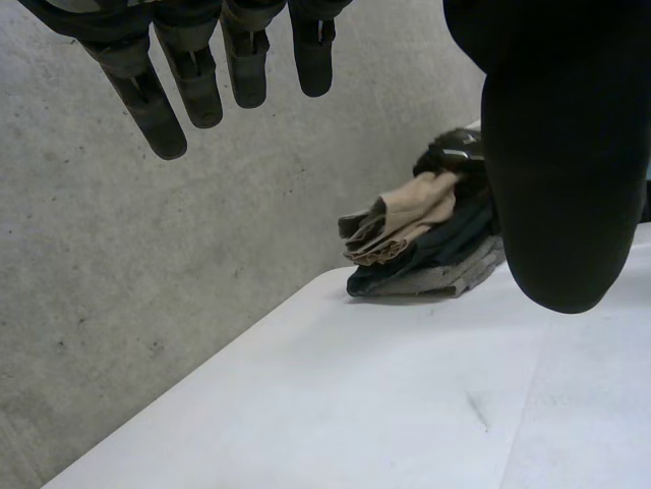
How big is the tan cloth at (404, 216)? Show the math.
Physical span ≈ 18.6 cm
Edge pixels: (347, 248), (453, 190)
Span in the image = √((453 - 347)² + (248 - 190)²) = 121 px
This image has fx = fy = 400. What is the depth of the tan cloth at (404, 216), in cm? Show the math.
Distance from the camera = focal length · physical span / span in the image = 400 · 18.6 / 121 = 61.5 cm
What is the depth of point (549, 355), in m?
0.383
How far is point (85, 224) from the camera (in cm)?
59.9
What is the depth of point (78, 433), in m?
0.557
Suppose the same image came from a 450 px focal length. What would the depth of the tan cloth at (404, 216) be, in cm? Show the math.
Distance from the camera = focal length · physical span / span in the image = 450 · 18.6 / 121 = 69.2 cm
